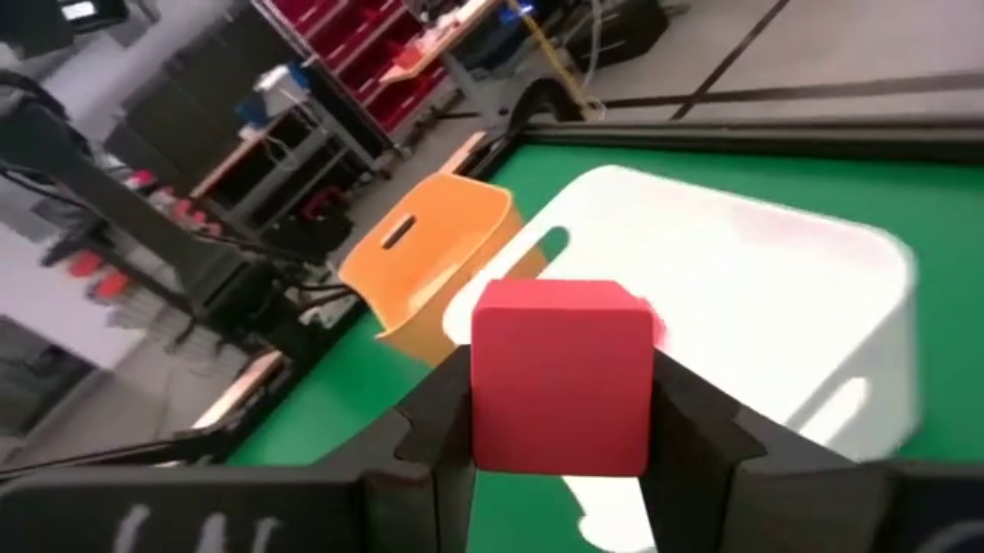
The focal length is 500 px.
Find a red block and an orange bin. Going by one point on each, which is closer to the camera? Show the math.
Red block: at (561, 331), depth ≈ 8.5 cm
Orange bin: at (452, 221), depth ≈ 48.2 cm
Comparison: 8.5 < 48.2
Answer: red block
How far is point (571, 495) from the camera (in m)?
0.27
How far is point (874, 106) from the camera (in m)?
1.42
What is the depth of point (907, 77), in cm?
141.6
